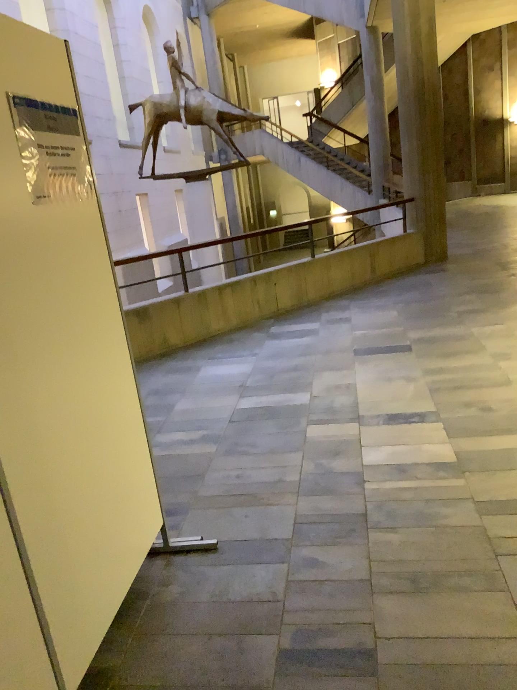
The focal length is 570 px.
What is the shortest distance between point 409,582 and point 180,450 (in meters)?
1.64

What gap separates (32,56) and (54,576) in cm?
145

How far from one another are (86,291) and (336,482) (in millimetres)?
1511

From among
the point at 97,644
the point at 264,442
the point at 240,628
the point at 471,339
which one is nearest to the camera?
the point at 97,644

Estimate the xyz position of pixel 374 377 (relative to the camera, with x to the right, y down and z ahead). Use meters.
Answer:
(0.81, 0.27, 3.95)

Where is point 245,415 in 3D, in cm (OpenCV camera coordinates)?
(-8, 50, 367)

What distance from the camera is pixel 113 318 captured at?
2.08 meters

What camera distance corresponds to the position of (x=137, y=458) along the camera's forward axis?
2.16m

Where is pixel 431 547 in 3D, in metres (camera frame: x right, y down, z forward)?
(0.65, 0.79, 2.16)

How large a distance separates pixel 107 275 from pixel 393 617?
1.51 m

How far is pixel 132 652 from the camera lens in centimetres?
185

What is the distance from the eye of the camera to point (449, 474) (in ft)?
8.64

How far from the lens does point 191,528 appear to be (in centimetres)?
249

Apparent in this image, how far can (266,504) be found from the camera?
262 centimetres

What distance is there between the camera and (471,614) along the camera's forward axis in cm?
182

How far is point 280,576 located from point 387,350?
2.64m

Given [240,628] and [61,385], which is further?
[240,628]

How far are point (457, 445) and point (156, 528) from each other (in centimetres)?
156

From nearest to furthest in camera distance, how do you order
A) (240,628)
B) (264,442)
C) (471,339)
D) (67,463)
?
(67,463), (240,628), (264,442), (471,339)

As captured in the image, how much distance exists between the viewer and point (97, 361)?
1908mm

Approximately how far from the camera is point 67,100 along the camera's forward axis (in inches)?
71.0

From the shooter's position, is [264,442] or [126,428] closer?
[126,428]

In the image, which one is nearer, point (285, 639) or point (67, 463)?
point (67, 463)
